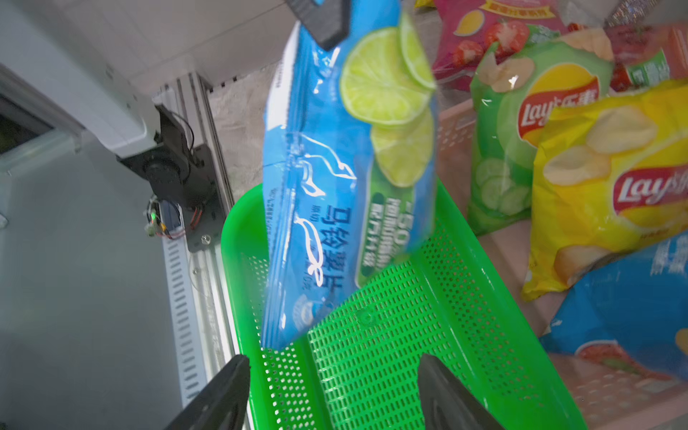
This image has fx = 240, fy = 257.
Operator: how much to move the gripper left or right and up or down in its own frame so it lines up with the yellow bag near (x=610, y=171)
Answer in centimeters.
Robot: 24.2 cm right, 3.5 cm up.
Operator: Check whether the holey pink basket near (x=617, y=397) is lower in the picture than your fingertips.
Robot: Yes.
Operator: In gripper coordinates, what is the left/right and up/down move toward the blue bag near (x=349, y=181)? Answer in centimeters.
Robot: 0.6 cm right, 5.5 cm up.
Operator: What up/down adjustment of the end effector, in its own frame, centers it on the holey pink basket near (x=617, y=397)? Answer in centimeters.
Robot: 18.5 cm down.
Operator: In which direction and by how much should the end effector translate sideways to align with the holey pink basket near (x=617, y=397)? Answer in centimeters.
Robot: 31.1 cm right.
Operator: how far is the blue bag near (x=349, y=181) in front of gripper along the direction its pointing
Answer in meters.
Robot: 0.048 m.
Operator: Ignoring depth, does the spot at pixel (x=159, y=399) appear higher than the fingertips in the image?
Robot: No.
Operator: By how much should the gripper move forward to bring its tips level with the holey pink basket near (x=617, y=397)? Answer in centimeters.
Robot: 9.9 cm.
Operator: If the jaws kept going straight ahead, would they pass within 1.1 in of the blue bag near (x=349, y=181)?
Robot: No.
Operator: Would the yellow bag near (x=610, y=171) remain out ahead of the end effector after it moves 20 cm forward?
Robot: No.
